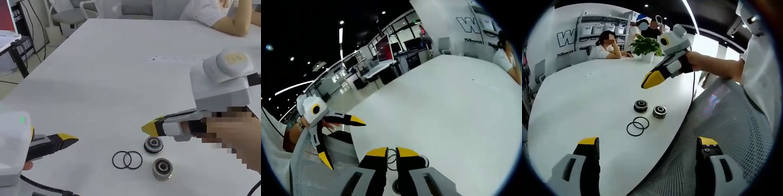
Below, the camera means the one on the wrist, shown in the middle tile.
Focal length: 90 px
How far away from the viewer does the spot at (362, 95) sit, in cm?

Maybe 286.3 cm.

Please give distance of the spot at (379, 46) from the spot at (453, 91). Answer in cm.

About 74.3 cm, straight-line.

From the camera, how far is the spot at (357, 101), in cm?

260.2 cm from the camera.

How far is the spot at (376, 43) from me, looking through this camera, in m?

Estimated at 0.716 m.

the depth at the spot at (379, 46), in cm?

It's about 68.1 cm away.

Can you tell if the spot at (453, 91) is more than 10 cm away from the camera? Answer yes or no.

Yes

